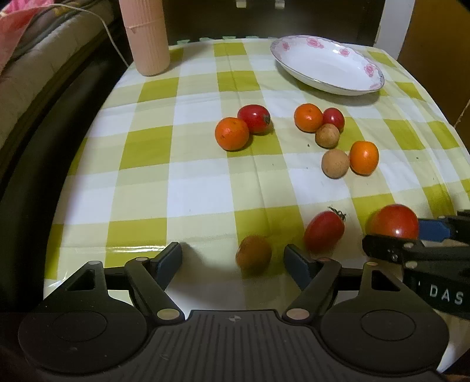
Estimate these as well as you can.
(1) After a horizontal flip of the picture, would the red tomato at pixel 257,117 sit further to the right or left than the large tomato at pixel 395,220?
Solution: right
(2) Dragging a cursor across the photo from the left edge to the right edge, which would it pass first, the large tomato at pixel 395,220 or the red tomato at pixel 257,117?
Solution: the red tomato
